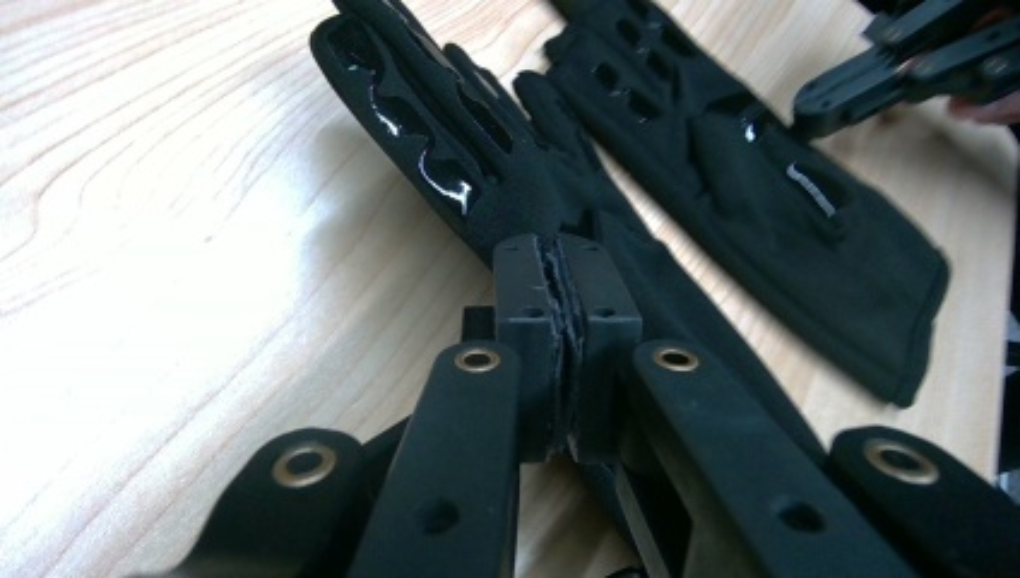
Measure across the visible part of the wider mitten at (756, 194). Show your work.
Physical size ≈ 19.3 cm
Edge pixels: (565, 32), (929, 340)
Size in pixels = √((929 - 565)² + (340 - 32)²) = 477 px
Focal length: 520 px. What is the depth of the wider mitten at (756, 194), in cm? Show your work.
Distance from the camera = focal length · physical size / size in pixels = 520 · 19.3 / 477 = 21.0 cm
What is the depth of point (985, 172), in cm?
31.2
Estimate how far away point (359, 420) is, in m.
0.128
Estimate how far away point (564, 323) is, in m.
0.091
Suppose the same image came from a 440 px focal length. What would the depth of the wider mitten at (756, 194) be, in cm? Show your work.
Distance from the camera = focal length · physical size / size in pixels = 440 · 19.3 / 477 = 17.8 cm
